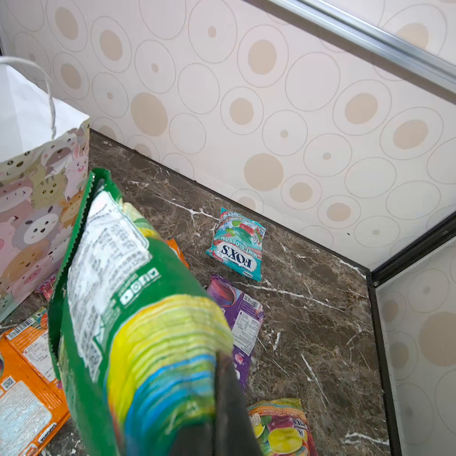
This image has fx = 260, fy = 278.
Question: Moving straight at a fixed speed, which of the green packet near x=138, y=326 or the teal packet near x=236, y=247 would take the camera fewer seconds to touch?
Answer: The green packet.

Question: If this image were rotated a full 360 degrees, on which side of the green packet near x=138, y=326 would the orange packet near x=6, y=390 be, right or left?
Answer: Left.

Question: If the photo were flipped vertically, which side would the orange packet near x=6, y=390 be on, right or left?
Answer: Left.

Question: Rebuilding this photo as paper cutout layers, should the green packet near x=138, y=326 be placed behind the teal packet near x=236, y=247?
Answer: No.

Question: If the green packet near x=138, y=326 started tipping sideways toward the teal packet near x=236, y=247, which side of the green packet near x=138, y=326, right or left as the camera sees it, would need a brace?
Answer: Right.

